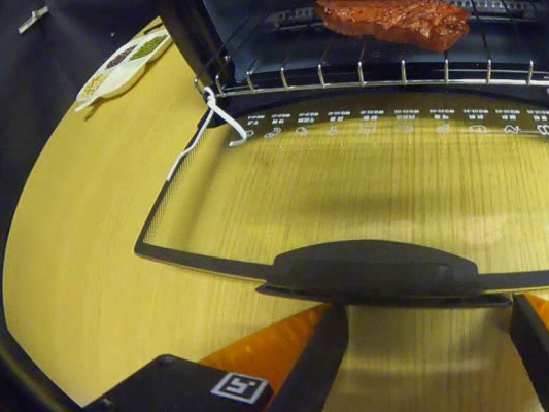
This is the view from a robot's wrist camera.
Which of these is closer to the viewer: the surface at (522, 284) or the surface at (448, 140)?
The surface at (522, 284)

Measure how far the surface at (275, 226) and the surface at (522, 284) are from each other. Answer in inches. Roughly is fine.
Approximately 6 inches

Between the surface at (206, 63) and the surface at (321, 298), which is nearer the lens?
The surface at (321, 298)

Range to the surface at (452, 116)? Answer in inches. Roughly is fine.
Approximately 7 inches

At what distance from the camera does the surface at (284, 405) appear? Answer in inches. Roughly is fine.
Approximately 3 inches

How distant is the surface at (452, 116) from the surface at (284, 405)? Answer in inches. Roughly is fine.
Approximately 8 inches

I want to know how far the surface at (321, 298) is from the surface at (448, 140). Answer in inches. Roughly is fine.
Approximately 5 inches

